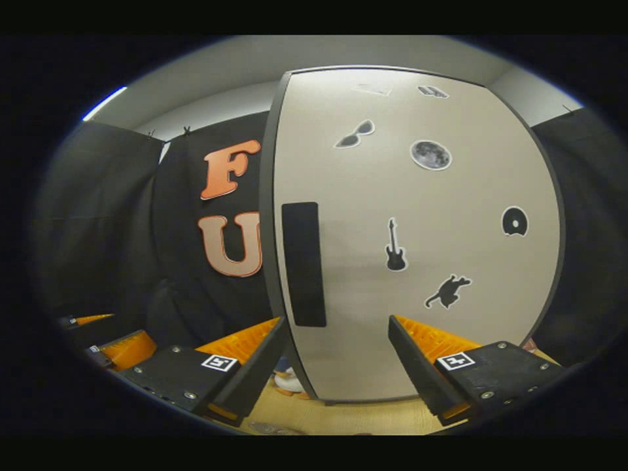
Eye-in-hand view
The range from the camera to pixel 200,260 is 82.3 cm.
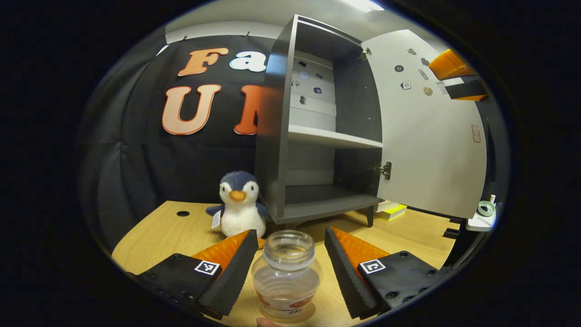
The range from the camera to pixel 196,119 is 56.8 cm.
